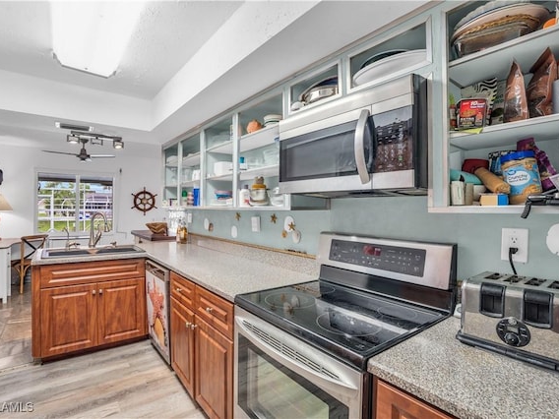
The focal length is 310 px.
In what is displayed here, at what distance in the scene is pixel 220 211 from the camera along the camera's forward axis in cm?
302

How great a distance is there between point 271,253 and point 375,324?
1.19m

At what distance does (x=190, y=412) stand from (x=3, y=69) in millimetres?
3104

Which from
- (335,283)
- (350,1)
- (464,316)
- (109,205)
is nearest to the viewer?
(464,316)

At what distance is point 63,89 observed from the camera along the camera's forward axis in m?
2.87

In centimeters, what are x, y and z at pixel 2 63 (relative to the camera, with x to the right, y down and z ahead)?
(-225, -119, 249)

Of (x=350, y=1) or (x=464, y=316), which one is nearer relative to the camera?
(x=464, y=316)

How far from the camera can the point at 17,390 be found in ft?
6.82

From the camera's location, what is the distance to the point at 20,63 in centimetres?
249

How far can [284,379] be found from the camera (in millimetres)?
1171

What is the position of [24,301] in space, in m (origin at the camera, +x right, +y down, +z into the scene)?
(-3.38, 1.22, 4.06)

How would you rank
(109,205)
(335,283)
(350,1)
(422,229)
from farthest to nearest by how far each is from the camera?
(109,205), (335,283), (422,229), (350,1)

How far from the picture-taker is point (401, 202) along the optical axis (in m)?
1.48

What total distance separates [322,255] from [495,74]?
3.69ft

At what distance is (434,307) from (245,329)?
801 mm

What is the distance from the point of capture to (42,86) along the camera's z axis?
2782 mm

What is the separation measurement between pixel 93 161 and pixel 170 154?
3063 millimetres

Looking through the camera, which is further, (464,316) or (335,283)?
(335,283)

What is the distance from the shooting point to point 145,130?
3.29 meters

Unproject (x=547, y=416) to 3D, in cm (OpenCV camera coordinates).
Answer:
(56, 43, 63)

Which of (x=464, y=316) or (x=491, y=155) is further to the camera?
(x=491, y=155)

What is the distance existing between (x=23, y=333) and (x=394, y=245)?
3.59 metres

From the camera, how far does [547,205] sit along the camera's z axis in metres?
0.85
